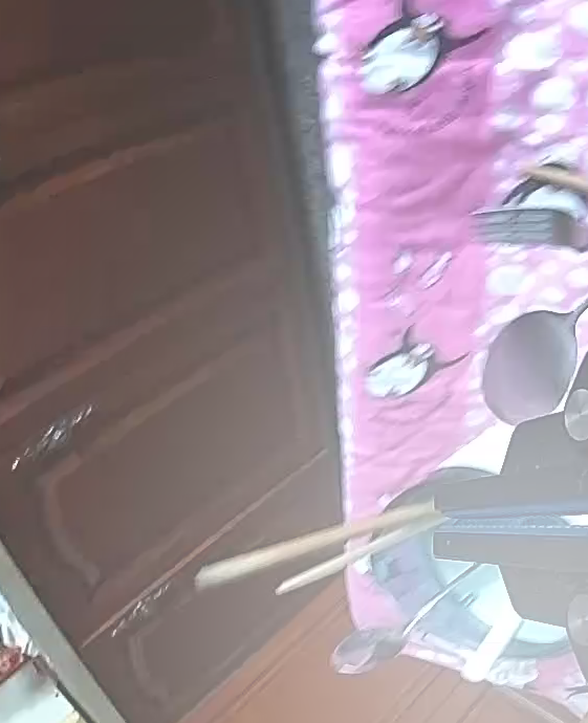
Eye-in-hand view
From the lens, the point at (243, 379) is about 1170 millimetres away.
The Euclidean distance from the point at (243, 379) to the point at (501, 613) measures 872 millimetres.
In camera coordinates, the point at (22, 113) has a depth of 756 millimetres.
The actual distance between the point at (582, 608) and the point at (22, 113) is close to 867 millimetres.
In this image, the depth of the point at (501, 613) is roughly 329 millimetres.
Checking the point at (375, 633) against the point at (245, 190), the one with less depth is the point at (375, 633).
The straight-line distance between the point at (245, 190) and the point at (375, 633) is 870 millimetres.
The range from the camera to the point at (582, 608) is 71 millimetres.
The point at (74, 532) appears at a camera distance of 969 millimetres.
